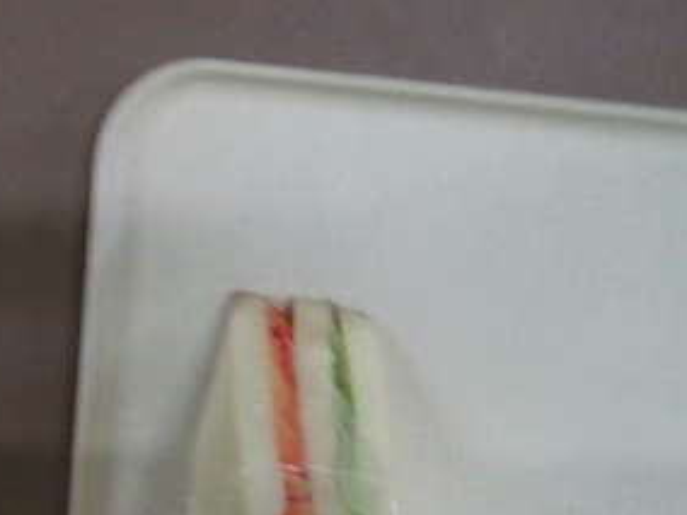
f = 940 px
need distance the surface at (342, 230) to the surface at (547, 390) -> 8.9 cm.
need distance the surface at (107, 206) to the surface at (293, 255) -> 6.3 cm.
need distance the surface at (49, 284) to the surface at (584, 298) -> 17.7 cm.
Under 15 cm from the camera, the surface at (252, 102)? -> No.
